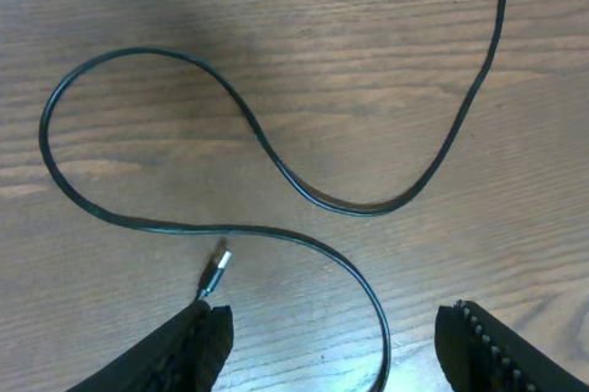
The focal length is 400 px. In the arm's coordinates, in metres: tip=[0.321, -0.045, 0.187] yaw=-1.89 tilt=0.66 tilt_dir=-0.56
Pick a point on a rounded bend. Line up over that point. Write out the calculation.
Rounded bend: pixel (49, 112)
Going straight down, the gripper lands at: (284, 280)
Offset right in the image ≈ -0.166 m
Offset up in the image ≈ 0.115 m
Image right, in the arm's axes = (cos(yaw), sin(yaw)) = (cos(-1.89), sin(-1.89)) = (-0.314, -0.949)
Image up, in the arm's axes = (-sin(yaw), cos(yaw)) = (0.949, -0.314)
Move = offset right × image right + offset up × image up = -0.166 × (-0.314, -0.949) + 0.115 × (0.949, -0.314) = (0.161, 0.121) m
New position = tip + move = (0.321, -0.045) + (0.161, 0.121) = (0.482, 0.076) m
Distance to move = √(0.161² + 0.121²) = 0.201 m
Lined up to begin with (within 0.02 m)? 0.201 ≥ 0.02, so no
